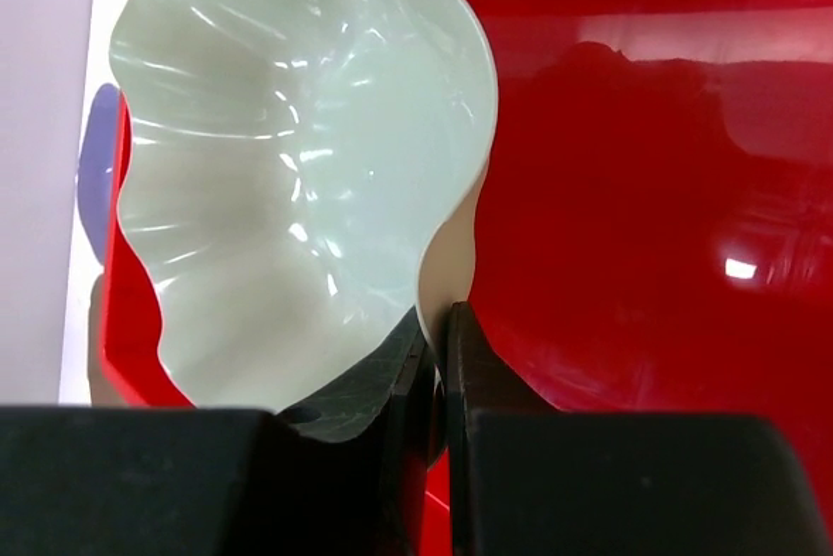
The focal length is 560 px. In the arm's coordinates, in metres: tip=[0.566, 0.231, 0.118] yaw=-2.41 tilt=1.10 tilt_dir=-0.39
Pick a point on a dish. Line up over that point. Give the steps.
Dish: pixel (306, 75)
Spot straight below the gripper: (595, 301)
Gap right in the picture ≈ -0.064 m
Gap up in the picture ≈ 0.079 m
Picture right, in the arm's axes = (cos(yaw), sin(yaw)) = (cos(-2.41), sin(-2.41)) = (-0.744, -0.668)
Picture up, in the arm's axes = (-sin(yaw), cos(yaw)) = (0.668, -0.744)
Move = gap right × picture right + gap up × picture up = -0.064 × (-0.744, -0.668) + 0.079 × (0.668, -0.744) = (0.100, -0.016) m
New position = tip + move = (0.566, 0.231) + (0.100, -0.016) = (0.666, 0.215) m
Length of the move = √(0.100² + (-0.016)²) = 0.101 m
Already lined up (within 0.02 m)? 0.101 ≥ 0.02, so no
